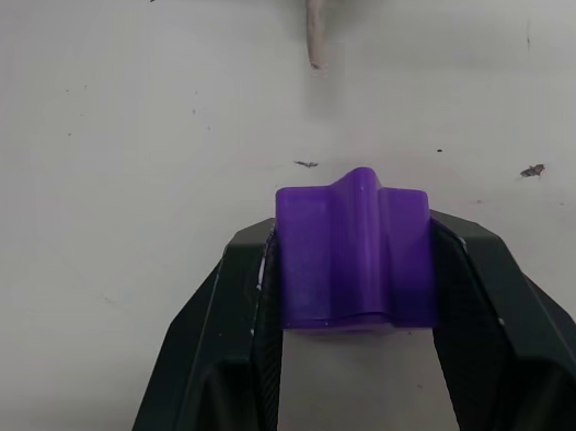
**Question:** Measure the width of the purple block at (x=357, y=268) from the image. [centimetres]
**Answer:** 2.9

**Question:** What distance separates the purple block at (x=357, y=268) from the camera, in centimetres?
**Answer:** 7.6

